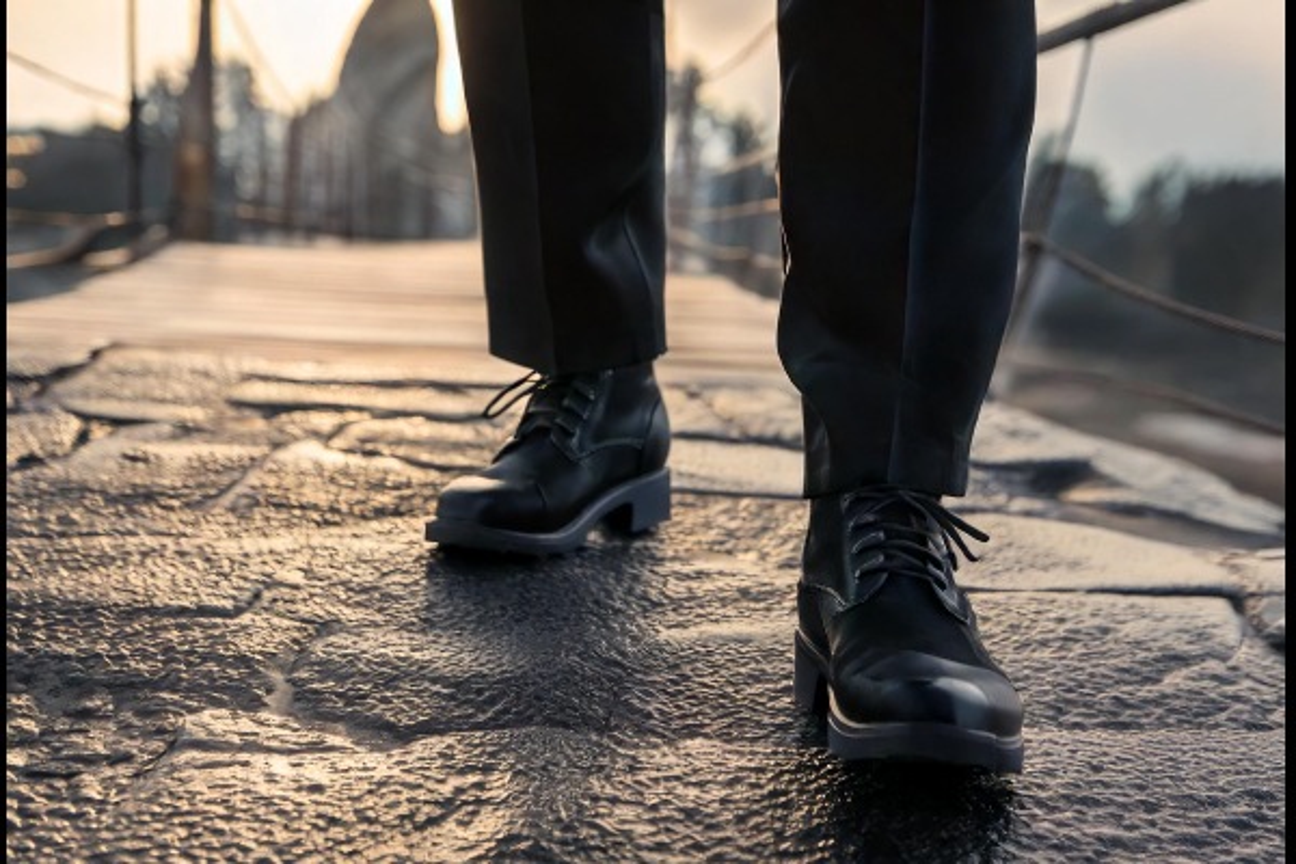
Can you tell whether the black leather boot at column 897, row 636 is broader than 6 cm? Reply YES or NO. YES.
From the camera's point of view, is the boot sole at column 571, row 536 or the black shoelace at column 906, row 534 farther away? The boot sole.
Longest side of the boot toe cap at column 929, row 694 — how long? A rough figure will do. 10 cm.
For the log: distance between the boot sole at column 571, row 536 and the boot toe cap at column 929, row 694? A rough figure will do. 44 cm.
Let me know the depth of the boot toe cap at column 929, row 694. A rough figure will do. 98 cm.
